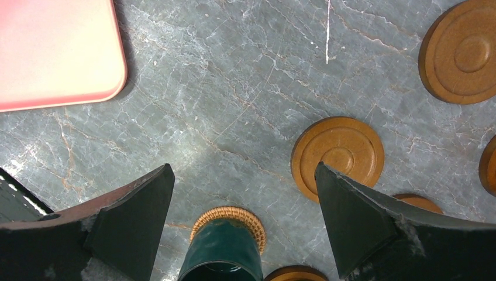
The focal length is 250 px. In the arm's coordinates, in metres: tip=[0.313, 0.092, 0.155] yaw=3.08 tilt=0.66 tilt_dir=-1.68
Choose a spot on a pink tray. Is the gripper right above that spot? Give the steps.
Pink tray: at (62, 61)
Spot straight below the gripper: (240, 126)
Offset right in the picture ≈ -0.190 m
Offset up in the picture ≈ 0.071 m
Picture right, in the arm's axes = (cos(yaw), sin(yaw)) = (cos(3.08), sin(3.08)) = (-0.998, 0.062)
Picture up, in the arm's axes = (-sin(yaw), cos(yaw)) = (-0.062, -0.998)
Move = offset right × picture right + offset up × picture up = -0.190 × (-0.998, 0.062) + 0.071 × (-0.062, -0.998) = (0.185, -0.083) m
Target = tip + move = (0.313, 0.092) + (0.185, -0.083) = (0.498, 0.009) m
Length of the move = √(0.185² + (-0.083)²) = 0.203 m
Lined up (within 0.02 m)? 0.203 ≥ 0.02, so no
